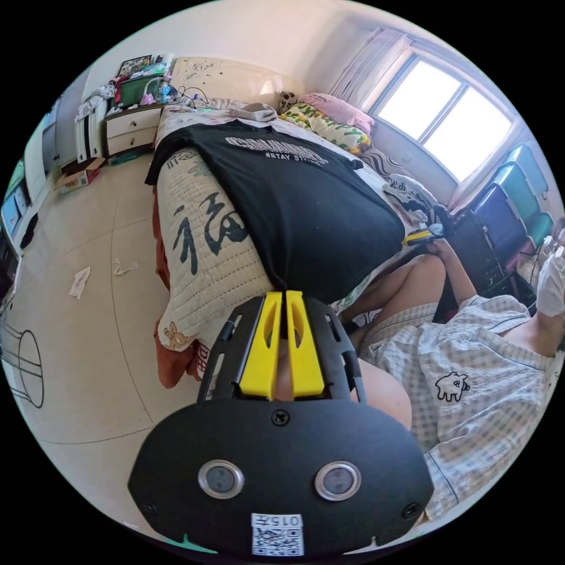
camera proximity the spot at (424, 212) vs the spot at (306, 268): The spot at (306, 268).
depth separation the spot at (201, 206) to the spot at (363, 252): 12.6 cm.
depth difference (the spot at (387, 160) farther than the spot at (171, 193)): 101.9 cm.
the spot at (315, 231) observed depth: 24.1 cm.
